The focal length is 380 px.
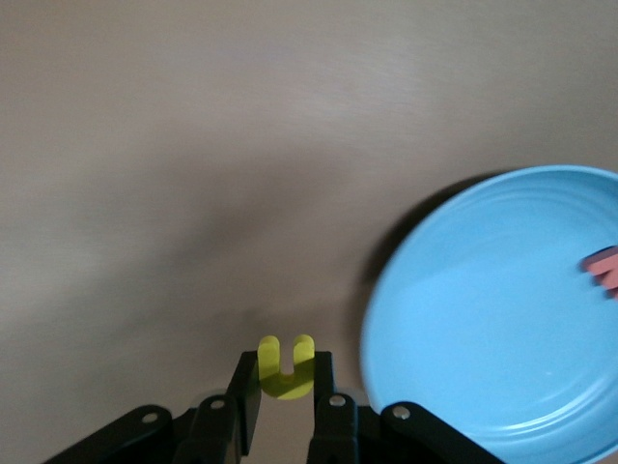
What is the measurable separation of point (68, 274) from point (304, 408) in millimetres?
169

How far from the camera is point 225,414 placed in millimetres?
111

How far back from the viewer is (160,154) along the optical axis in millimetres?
206

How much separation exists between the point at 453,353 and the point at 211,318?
6.05 inches

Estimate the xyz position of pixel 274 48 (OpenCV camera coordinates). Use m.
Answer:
(-0.019, -0.098, 0.197)

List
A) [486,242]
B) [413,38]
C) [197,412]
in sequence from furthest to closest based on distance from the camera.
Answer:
1. [486,242]
2. [413,38]
3. [197,412]

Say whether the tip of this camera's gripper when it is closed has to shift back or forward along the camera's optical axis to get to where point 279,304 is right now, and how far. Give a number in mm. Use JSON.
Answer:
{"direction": "forward", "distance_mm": 65}

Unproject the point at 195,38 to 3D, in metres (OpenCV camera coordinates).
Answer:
(-0.060, -0.102, 0.194)

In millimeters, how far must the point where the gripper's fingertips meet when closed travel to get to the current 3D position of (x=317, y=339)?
73

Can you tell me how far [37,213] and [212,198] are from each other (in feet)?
0.33

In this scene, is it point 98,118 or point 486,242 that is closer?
point 98,118

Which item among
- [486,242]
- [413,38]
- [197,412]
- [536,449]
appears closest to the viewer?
[197,412]

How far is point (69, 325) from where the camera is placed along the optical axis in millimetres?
225

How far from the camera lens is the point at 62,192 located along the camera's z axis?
208mm

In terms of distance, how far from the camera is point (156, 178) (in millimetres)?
209

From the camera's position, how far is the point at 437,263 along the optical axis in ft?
0.73

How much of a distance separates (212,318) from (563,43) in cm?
25.4

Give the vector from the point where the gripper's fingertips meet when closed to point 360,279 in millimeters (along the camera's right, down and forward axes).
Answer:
(41, -32, 63)

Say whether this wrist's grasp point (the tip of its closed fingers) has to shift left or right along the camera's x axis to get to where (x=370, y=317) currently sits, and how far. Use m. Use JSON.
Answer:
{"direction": "right", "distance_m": 0.043}

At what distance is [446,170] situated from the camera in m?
0.21

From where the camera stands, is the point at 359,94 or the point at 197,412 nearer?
the point at 197,412

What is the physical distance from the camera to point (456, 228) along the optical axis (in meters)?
0.22

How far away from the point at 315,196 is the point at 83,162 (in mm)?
130

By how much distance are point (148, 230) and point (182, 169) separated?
0.04 meters

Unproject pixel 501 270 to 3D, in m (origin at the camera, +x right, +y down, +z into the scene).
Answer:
(0.116, 0.022, 0.226)

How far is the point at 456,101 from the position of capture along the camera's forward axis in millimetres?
207

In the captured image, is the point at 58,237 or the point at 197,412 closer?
the point at 197,412
